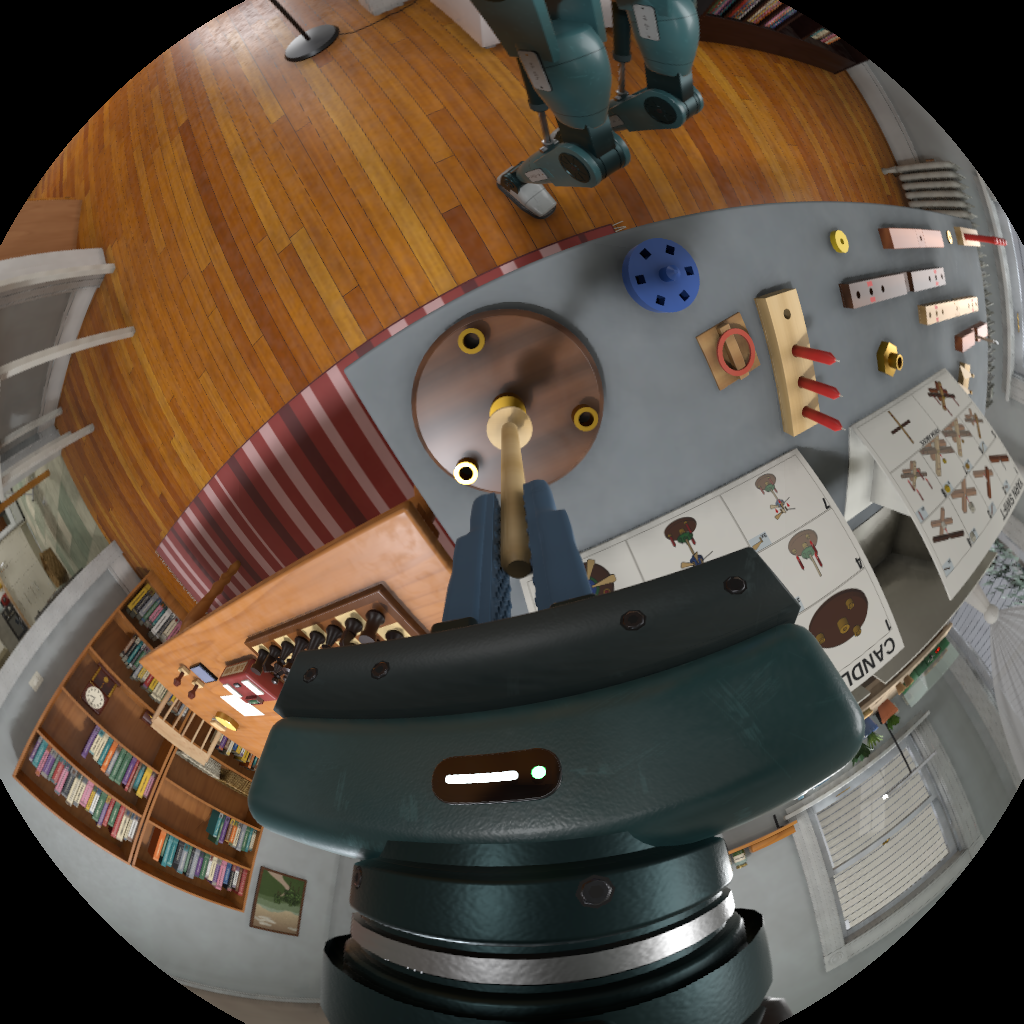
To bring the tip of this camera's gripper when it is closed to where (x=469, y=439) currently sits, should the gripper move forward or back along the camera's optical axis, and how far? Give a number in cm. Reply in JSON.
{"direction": "forward", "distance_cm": 17.7}

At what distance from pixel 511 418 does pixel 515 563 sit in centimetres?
16.0

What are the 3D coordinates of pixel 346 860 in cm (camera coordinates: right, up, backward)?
(-144.7, -304.6, -167.8)

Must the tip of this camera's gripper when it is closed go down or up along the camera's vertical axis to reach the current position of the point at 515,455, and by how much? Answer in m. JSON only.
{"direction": "up", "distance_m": 0.029}

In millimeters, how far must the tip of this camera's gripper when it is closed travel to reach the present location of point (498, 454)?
194

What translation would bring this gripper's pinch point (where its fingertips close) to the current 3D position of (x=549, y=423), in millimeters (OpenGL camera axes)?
(34, 82, -171)

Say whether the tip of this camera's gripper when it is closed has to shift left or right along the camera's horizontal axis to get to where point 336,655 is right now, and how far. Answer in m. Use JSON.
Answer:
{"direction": "left", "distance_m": 0.042}

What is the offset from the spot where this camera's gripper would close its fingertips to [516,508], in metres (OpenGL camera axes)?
(0.000, -0.001, 0.016)

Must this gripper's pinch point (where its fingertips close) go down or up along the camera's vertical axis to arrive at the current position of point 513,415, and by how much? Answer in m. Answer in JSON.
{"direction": "up", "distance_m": 0.068}

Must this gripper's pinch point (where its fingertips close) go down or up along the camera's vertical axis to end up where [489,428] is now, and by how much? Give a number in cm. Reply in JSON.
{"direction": "up", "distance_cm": 5.9}

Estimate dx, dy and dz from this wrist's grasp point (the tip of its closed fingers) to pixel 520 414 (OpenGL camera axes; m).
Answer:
(0.005, 0.069, -0.094)

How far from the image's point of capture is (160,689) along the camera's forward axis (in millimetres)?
1158

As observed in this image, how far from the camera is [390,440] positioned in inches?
13.86

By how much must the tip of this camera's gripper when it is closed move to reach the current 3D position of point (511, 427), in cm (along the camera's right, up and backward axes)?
(-0.2, 5.6, -8.4)

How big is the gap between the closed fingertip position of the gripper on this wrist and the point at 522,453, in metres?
0.194

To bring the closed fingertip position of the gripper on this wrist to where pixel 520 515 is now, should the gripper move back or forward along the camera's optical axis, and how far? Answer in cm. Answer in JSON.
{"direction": "back", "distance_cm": 2.0}

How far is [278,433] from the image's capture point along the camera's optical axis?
3.502ft

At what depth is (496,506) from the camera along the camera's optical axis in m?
0.142
